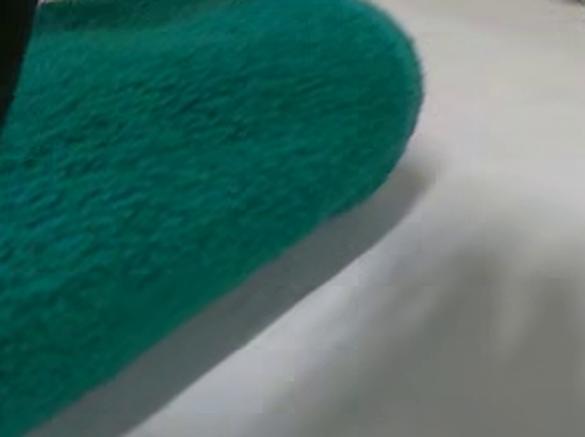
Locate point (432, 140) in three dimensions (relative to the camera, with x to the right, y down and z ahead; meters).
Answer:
(0.056, -0.031, 0.312)

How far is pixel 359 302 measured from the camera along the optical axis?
0.210 metres

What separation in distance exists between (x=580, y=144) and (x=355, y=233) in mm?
134

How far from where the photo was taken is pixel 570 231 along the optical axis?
25.4 cm

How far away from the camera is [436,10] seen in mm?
519

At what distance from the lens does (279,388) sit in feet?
0.584

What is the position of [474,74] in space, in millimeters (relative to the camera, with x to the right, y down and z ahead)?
(92, -73, 393)

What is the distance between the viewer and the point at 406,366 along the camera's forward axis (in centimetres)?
18.7

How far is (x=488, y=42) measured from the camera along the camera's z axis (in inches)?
17.83

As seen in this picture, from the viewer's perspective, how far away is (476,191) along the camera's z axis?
27.5 cm

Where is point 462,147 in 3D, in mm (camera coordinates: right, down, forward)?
(67, -28, 306)

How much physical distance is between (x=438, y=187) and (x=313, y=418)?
0.415 ft

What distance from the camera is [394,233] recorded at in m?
0.244

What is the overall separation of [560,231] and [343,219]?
0.072 m

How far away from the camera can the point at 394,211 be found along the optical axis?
25.6cm
